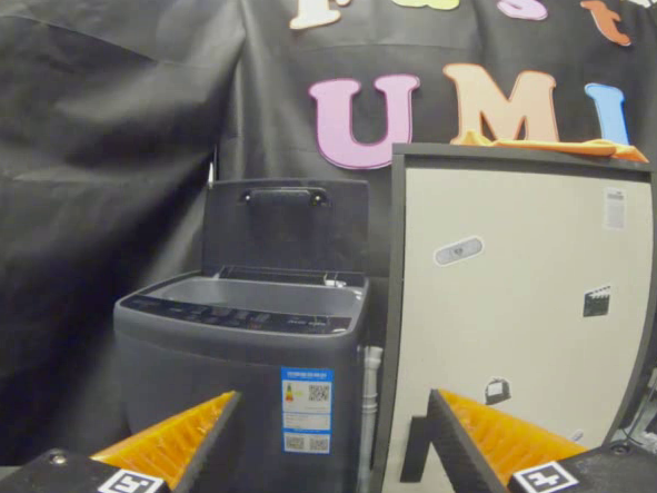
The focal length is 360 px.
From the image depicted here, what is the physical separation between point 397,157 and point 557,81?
839 mm

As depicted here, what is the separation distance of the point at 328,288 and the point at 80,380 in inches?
22.30

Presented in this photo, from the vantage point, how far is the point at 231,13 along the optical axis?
0.860 metres

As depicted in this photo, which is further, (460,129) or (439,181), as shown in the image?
(460,129)

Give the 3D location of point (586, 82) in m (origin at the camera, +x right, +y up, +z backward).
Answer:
(0.765, 0.566, -0.780)

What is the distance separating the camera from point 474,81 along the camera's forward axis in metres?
0.827

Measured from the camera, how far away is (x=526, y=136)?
2.673ft

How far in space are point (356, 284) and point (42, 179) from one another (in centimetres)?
61.3

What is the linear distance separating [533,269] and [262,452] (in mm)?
413

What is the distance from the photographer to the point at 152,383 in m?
0.406

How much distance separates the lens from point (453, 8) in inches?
33.04

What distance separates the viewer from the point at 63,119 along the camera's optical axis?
482 mm

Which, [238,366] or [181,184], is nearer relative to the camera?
[238,366]

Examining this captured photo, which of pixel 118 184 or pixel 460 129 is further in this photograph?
pixel 460 129

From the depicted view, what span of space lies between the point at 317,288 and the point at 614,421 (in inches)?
22.36

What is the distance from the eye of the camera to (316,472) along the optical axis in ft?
1.271

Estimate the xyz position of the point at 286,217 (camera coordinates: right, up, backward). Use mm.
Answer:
(-82, 64, -704)

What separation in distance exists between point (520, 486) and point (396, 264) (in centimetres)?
32.0

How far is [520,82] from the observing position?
0.806 m

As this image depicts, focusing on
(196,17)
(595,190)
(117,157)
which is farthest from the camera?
(196,17)

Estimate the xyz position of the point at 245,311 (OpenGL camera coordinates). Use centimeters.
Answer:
(-10.9, -9.6, -46.0)

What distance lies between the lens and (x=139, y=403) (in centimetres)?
41.2

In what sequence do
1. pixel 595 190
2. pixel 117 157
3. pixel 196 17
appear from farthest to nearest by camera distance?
pixel 196 17, pixel 117 157, pixel 595 190
